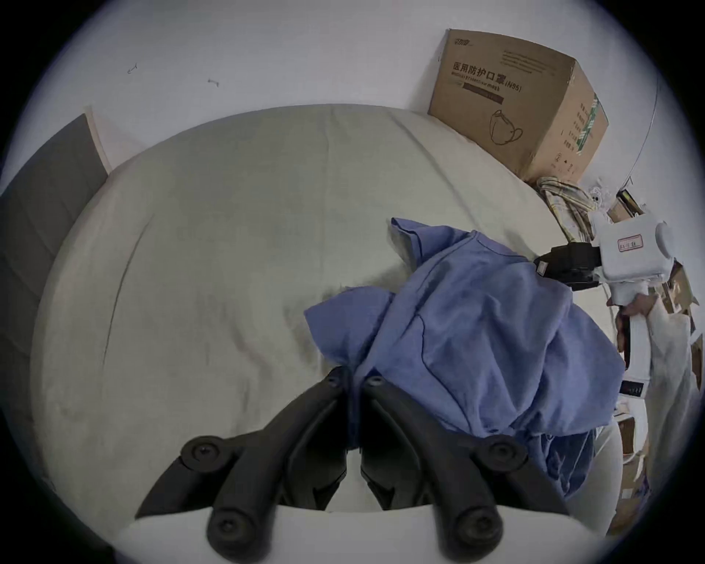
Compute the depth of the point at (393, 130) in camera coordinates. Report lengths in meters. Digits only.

0.454

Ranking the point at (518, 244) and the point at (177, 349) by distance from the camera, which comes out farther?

point at (518, 244)

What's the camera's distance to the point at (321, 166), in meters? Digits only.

0.294

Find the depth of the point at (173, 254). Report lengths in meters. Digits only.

0.182

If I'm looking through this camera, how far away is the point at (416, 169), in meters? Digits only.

0.323

